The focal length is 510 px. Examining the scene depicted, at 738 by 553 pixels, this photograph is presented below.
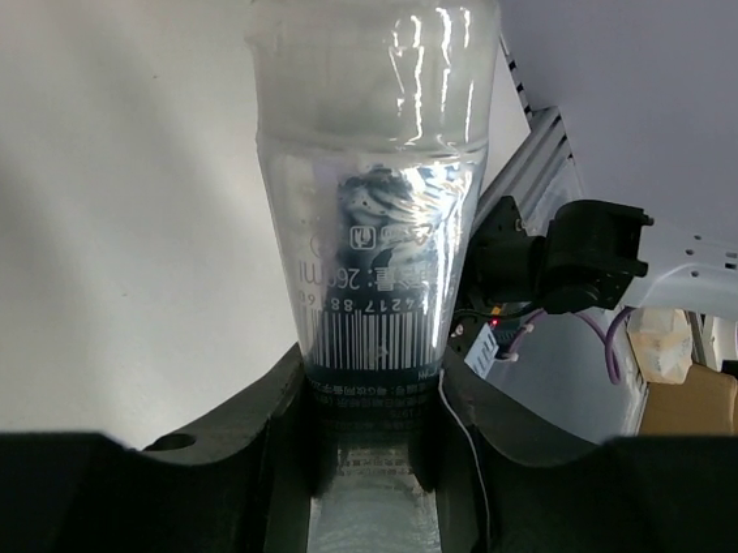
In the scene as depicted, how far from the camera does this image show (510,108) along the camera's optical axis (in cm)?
59.0

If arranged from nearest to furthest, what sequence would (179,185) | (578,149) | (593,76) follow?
(179,185) → (593,76) → (578,149)

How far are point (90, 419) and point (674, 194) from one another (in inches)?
28.51

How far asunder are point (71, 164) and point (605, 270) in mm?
364

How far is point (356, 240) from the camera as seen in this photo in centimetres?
9.2

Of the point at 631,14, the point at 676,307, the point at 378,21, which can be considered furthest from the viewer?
the point at 631,14

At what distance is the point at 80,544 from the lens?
34 mm

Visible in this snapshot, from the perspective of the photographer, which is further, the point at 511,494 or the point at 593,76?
the point at 593,76

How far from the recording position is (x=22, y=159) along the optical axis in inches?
9.21

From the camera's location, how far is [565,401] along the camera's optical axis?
659 millimetres

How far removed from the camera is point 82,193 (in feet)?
0.82

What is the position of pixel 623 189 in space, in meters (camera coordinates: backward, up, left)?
(-0.713, 0.124, -0.364)

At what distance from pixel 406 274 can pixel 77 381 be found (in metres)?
0.21

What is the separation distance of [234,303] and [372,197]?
9.34 inches

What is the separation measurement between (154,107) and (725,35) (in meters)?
0.59

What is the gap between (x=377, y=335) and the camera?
101mm

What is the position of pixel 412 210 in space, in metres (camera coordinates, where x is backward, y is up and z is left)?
(-0.091, 0.012, -0.008)

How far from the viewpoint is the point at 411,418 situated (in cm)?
11.0

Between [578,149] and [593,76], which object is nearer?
[593,76]

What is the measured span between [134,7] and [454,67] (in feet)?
0.85

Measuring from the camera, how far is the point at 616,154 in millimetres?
685

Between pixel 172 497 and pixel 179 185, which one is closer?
pixel 172 497

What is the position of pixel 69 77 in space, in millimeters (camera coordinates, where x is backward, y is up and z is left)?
(-250, 97, 145)
